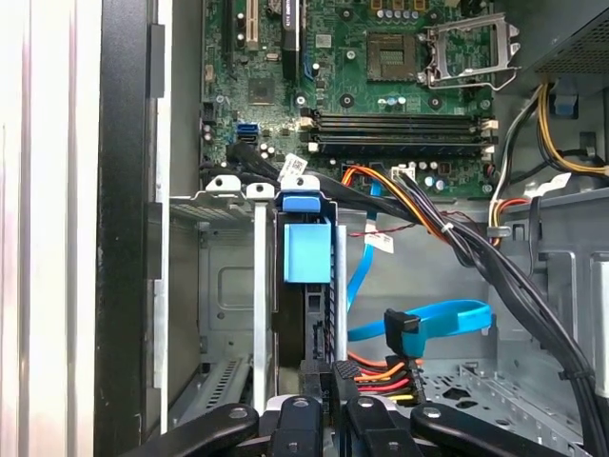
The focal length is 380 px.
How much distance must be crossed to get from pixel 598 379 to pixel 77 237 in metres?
0.366

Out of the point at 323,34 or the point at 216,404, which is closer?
the point at 216,404

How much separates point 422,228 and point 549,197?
0.347ft

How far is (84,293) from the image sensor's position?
0.320 m

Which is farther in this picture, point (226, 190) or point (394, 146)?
point (394, 146)

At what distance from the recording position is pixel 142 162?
5.94 inches

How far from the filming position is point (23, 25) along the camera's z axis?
328 mm

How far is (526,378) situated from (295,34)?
296 millimetres

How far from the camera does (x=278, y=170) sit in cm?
24.4

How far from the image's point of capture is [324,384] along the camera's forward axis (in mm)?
147

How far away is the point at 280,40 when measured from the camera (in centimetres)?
31.4

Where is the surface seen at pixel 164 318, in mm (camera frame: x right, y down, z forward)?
(-57, 35, 156)

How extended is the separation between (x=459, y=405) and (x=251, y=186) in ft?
0.695

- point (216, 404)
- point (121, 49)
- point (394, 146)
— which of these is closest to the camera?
point (121, 49)

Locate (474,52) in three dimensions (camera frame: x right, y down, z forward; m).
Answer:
(0.146, -0.153, 0.317)

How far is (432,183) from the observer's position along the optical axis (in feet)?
1.007

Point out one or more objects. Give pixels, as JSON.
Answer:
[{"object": "blue data cable", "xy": [428, 319]}]

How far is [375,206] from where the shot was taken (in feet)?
0.843
